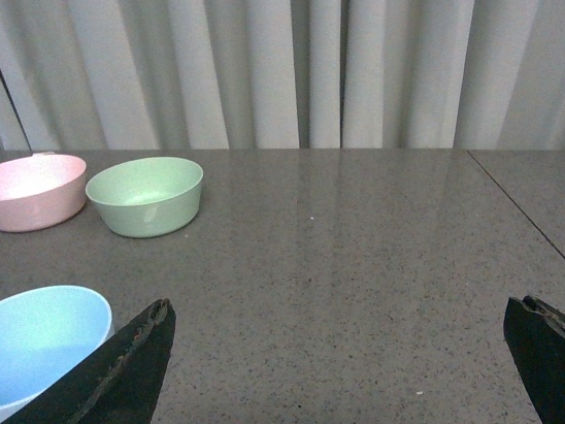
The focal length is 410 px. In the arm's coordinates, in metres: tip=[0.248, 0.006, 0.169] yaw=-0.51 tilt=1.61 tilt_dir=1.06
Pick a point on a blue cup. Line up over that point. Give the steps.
Blue cup: pixel (25, 339)
Where the gripper would land: below the image
Gap right in the image ~ -0.166 m
Gap up in the image ~ 0.093 m
Image right, in the arm's axes = (cos(yaw), sin(yaw)) = (cos(-0.51), sin(-0.51)) = (0.873, -0.488)
Image up, in the arm's axes = (-sin(yaw), cos(yaw)) = (0.488, 0.873)
Move = gap right * image right + gap up * image up = -0.166 * (0.873, -0.488) + 0.093 * (0.488, 0.873) = (-0.100, 0.162) m
New position = tip + move = (0.248, 0.006) + (-0.100, 0.162) = (0.148, 0.168) m
Distance to move = sqrt((-0.100)**2 + 0.162**2) = 0.190 m
Lined up before moving (within 0.02 m)? 0.190 >= 0.02, so no
